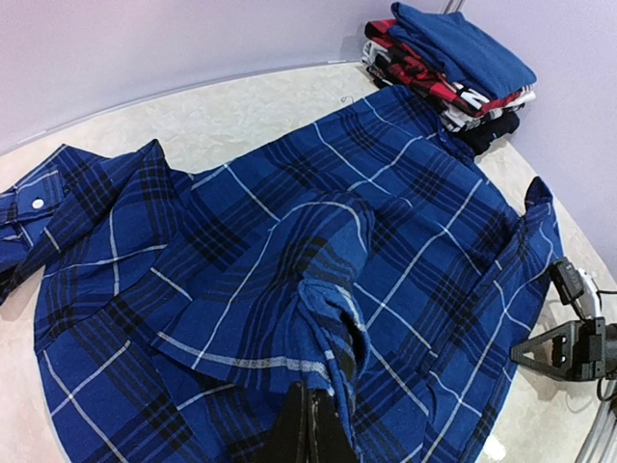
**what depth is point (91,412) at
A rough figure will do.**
Approximately 18 cm.

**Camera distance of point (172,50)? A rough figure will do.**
Approximately 37 cm.

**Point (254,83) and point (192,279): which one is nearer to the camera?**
Point (192,279).

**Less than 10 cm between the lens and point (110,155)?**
Nope.

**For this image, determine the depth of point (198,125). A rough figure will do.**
Approximately 37 cm.

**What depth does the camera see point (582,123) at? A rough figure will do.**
Approximately 45 cm.

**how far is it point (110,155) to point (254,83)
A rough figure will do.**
Approximately 23 cm.

